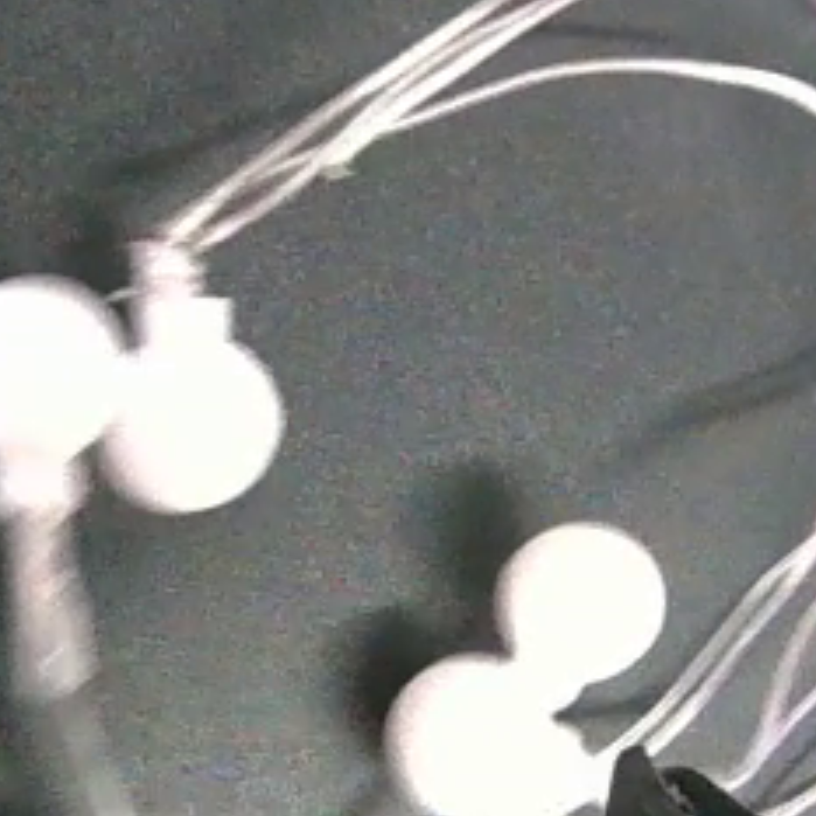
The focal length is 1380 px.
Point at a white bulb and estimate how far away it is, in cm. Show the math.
Pixel: (576, 590)
Edge pixels: (543, 532), (619, 674)
Size in the image = √((619 − 543)² + (674 − 532)²) = 161 px
Physical size ≈ 1.7 cm
Depth = focal length × physical size ÷ size in the image = 1380 × 1.7 ÷ 161 = 14.6 cm
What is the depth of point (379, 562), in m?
0.140
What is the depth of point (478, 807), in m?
0.136
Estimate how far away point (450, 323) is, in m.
0.145
